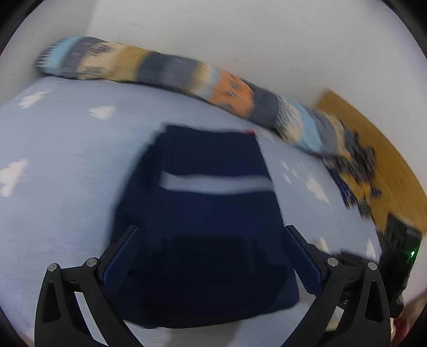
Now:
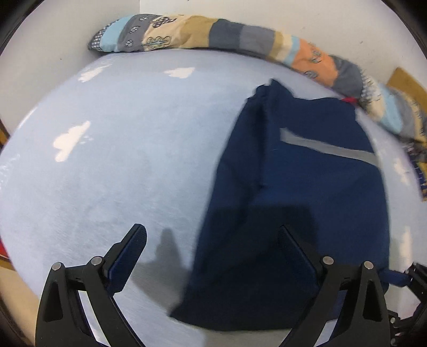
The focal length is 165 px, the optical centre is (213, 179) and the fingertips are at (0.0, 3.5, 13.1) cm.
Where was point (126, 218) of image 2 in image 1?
[57, 249]
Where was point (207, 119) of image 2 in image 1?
[115, 167]
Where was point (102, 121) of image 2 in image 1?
[36, 159]
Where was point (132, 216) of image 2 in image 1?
[61, 248]
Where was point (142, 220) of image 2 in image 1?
[68, 251]
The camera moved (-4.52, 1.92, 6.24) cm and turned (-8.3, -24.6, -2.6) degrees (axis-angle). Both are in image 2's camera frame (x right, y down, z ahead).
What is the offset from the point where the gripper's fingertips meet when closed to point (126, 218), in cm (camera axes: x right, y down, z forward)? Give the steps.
Match in image 1: (57, 249)
Lens distortion: too large to triangulate
Depth: about 15.0 cm
Right of the camera: about -9.0 cm
Down from the camera: about 4.1 cm
From the fingertips = (right, down, depth) - fingertips = (-9.0, 4.1, 15.0) - (0.0, 3.5, 13.1) = (-9.0, 0.6, 1.9) cm
Between the fingers? no
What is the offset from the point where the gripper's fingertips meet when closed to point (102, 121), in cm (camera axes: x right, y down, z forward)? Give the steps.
Match in image 1: (36, 159)
Lens distortion: too large to triangulate
Depth: about 23.4 cm
Right of the camera: about -20.0 cm
Down from the camera: about -10.4 cm
From the fingertips = (right, down, depth) - fingertips = (-20.0, -10.4, 23.4) - (0.0, 3.5, 13.1) = (-20.0, -13.9, 10.3) cm
Between the fingers? no
